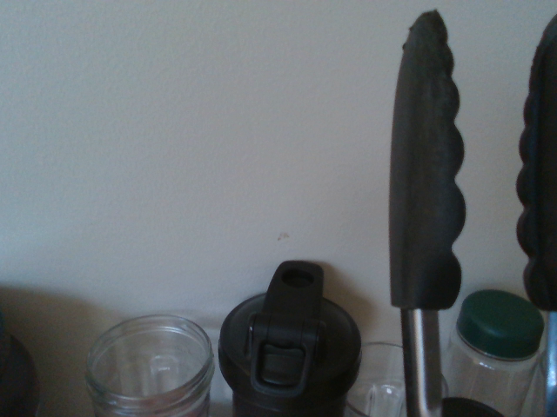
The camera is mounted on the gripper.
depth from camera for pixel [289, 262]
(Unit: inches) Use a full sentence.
Pixel [289, 262] is at a depth of 14.8 inches.

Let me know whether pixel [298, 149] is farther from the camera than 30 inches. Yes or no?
No.

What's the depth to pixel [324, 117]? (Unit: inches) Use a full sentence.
Pixel [324, 117] has a depth from the camera of 13.5 inches.

